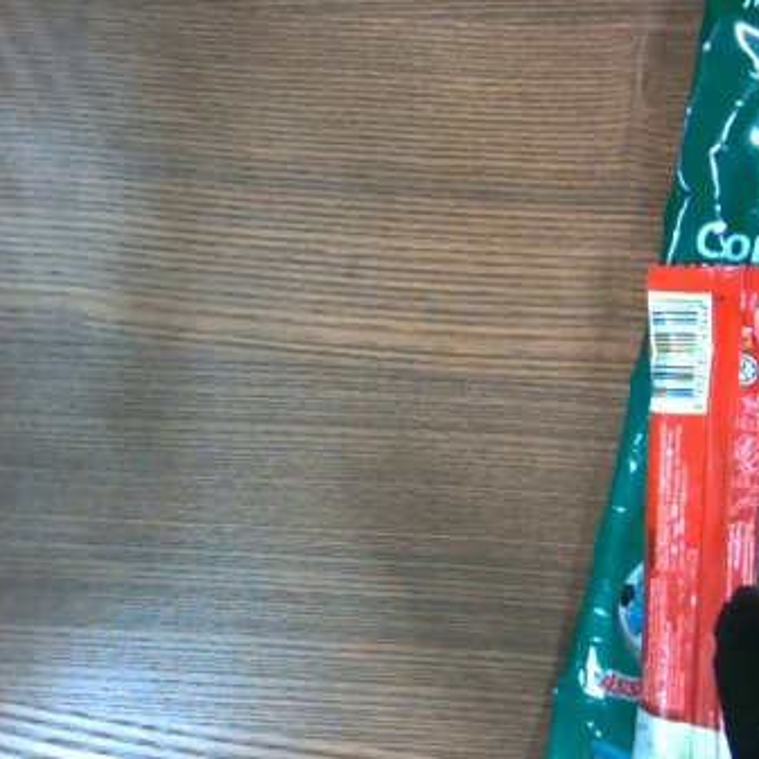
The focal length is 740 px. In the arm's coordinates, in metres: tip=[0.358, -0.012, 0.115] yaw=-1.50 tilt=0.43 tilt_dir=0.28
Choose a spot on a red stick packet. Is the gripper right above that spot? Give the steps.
Red stick packet: pixel (710, 301)
Where the gripper would land: (379, 471)
Error right in the picture ≈ 0.087 m
Error up in the picture ≈ 0.050 m
Picture right, in the arm's axes = (cos(yaw), sin(yaw)) = (cos(-1.50), sin(-1.50)) = (0.071, -0.997)
Picture up, in the arm's axes = (-sin(yaw), cos(yaw)) = (0.997, 0.071)
Move = error right × picture right + error up × picture up = 0.087 × (0.071, -0.997) + 0.050 × (0.997, 0.071) = (0.056, -0.083) m
Target = tip + move = (0.358, -0.012) + (0.056, -0.083) = (0.414, -0.095) m
Distance to move = √(0.056² + (-0.083)²) = 0.100 m
Lined up (within 0.02 m)? 0.100 ≥ 0.02, so no
